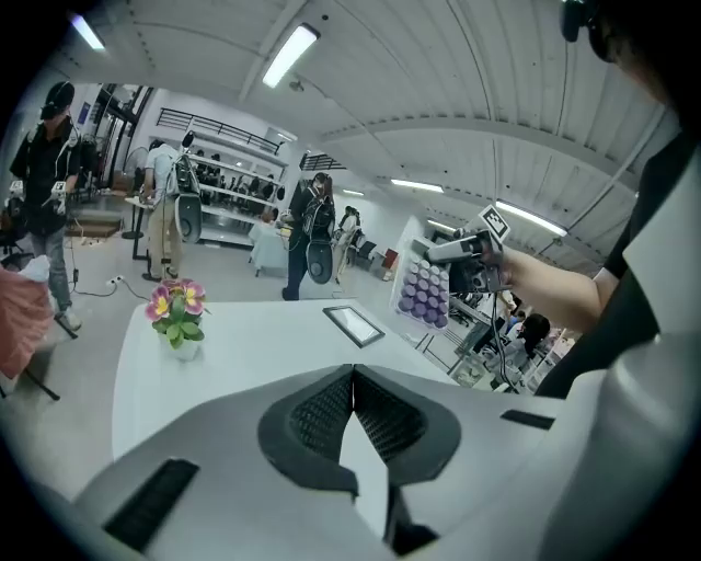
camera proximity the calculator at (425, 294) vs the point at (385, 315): The calculator at (425, 294)
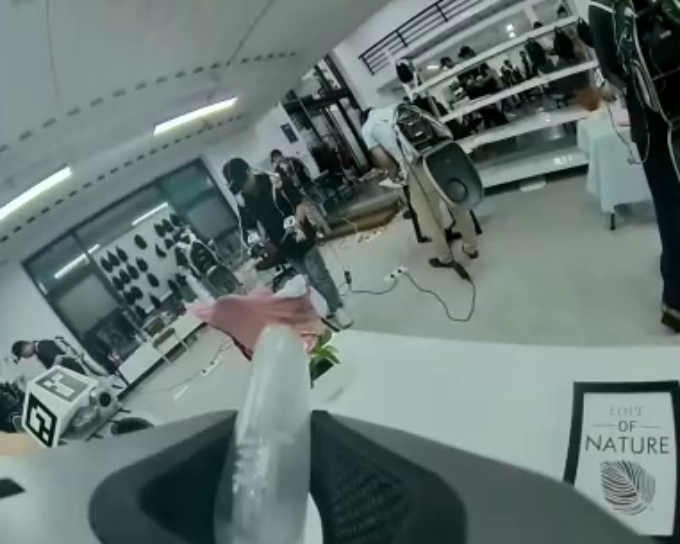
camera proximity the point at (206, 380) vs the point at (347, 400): The point at (347, 400)
